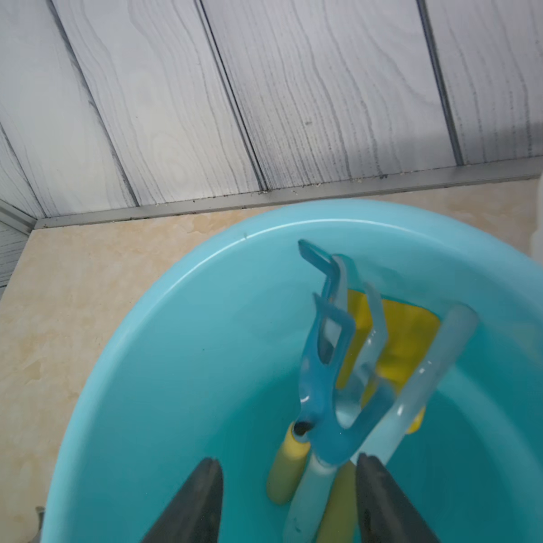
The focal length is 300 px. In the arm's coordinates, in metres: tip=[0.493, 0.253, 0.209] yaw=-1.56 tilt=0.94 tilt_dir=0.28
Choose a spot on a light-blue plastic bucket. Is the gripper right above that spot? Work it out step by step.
Light-blue plastic bucket: at (189, 263)
Where the gripper would land: (365, 449)
Error right in the picture ≈ -0.054 m
Error up in the picture ≈ 0.078 m
Picture right, in the arm's axes = (cos(yaw), sin(yaw)) = (cos(-1.56), sin(-1.56)) = (0.011, -1.000)
Picture up, in the arm's axes = (-sin(yaw), cos(yaw)) = (1.000, 0.011)
Move = error right × picture right + error up × picture up = -0.054 × (0.011, -1.000) + 0.078 × (1.000, 0.011) = (0.077, 0.055) m
Target = tip + move = (0.493, 0.253) + (0.077, 0.055) = (0.570, 0.308) m
Distance to move = √(0.077² + 0.055²) = 0.095 m
Lined up (within 0.02 m)? 0.095 ≥ 0.02, so no
